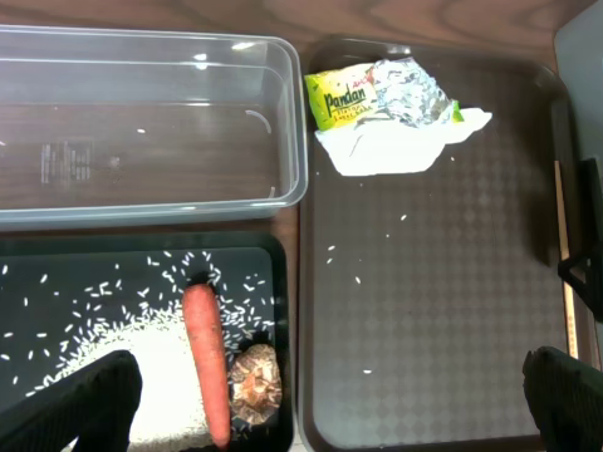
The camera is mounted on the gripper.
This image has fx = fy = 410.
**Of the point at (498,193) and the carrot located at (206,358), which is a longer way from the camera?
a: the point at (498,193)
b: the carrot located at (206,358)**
a

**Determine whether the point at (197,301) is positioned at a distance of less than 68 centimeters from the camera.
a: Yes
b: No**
a

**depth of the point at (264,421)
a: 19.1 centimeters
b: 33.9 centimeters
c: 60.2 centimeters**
b

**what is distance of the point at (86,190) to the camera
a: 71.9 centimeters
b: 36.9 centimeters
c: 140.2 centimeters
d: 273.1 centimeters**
b

